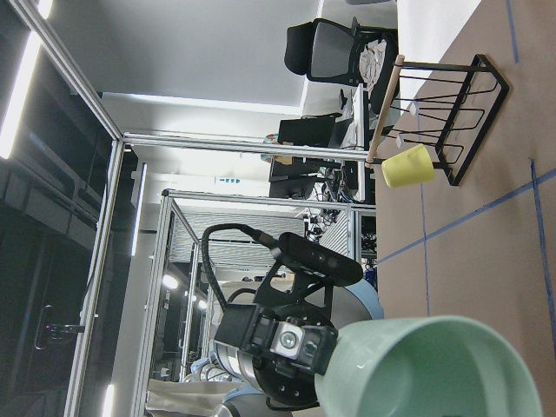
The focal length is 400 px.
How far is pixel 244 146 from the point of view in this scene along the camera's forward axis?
141.2 centimetres

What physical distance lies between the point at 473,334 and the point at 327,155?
125.2 centimetres

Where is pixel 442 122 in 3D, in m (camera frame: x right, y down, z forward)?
(0.372, -0.194, 0.915)

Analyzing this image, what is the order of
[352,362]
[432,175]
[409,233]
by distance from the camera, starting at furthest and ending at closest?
[409,233] → [432,175] → [352,362]

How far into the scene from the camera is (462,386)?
0.729 feet

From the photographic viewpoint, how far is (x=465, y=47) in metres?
0.831

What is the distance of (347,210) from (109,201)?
115.6 cm

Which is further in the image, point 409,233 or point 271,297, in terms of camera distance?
point 409,233

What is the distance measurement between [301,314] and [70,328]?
112.8cm

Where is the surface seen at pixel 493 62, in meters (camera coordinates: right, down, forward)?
(0.386, -0.260, 0.722)

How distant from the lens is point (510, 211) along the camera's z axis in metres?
0.647

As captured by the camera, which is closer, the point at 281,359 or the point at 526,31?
the point at 281,359

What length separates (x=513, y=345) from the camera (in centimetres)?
62.0

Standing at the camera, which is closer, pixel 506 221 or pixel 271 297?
pixel 271 297

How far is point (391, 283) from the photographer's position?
1213 mm

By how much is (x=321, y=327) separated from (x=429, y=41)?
51.12 inches

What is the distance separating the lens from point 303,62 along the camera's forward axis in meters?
3.356

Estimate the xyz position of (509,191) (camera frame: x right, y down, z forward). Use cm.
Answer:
(37.5, -2.5, 65.3)

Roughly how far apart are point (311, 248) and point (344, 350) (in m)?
0.165

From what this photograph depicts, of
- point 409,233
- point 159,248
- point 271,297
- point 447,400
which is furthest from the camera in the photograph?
point 159,248

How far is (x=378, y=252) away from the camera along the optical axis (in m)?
1.366

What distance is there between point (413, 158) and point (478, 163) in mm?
119

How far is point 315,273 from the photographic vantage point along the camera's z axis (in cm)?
38.2
